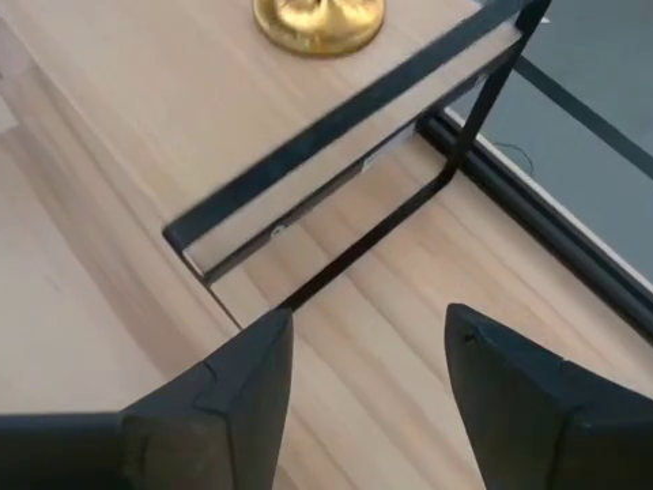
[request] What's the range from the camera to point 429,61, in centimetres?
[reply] 17
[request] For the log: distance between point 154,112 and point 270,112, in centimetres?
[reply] 5
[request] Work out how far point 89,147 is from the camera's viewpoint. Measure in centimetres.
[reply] 37
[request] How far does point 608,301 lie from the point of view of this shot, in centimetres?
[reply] 32
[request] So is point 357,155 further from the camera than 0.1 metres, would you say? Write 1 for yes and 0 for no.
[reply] 1
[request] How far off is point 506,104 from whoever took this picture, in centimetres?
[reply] 144
